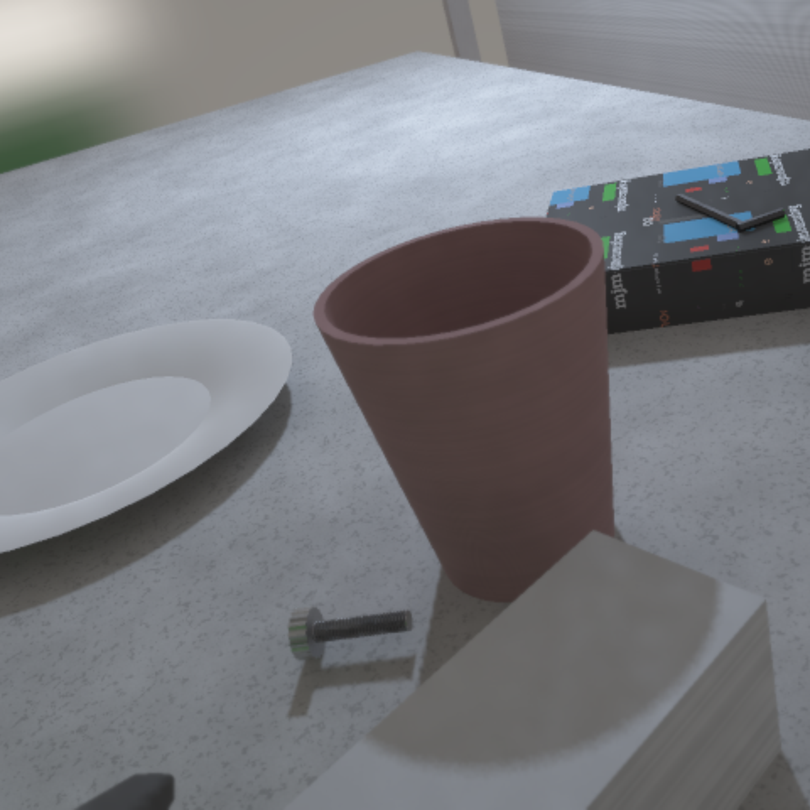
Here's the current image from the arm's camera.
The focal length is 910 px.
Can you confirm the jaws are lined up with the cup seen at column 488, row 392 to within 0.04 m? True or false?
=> False.
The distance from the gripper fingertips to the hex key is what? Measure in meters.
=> Roughly 0.305 m.
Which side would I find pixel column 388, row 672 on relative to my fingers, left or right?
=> Left.
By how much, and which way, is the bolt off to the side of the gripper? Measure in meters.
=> 0.059 m to the left.
